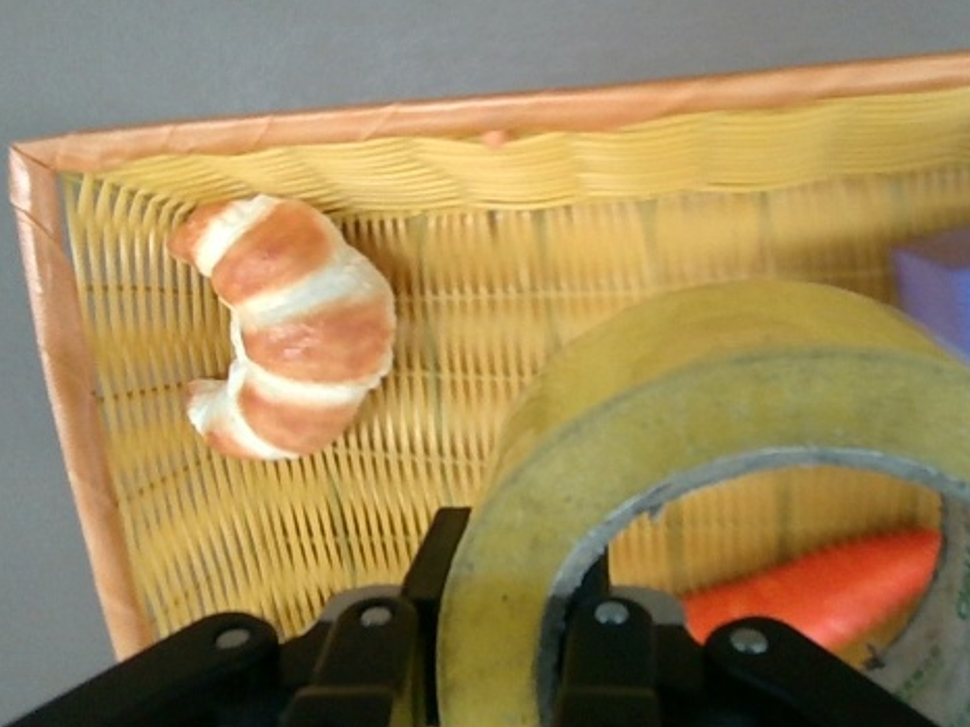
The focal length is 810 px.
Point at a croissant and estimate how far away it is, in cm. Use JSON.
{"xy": [287, 327], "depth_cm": 27.1}
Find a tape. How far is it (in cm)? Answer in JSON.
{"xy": [788, 397], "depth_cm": 11.5}
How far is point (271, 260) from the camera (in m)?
0.271
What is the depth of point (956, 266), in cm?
24.3
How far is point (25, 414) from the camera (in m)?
0.349
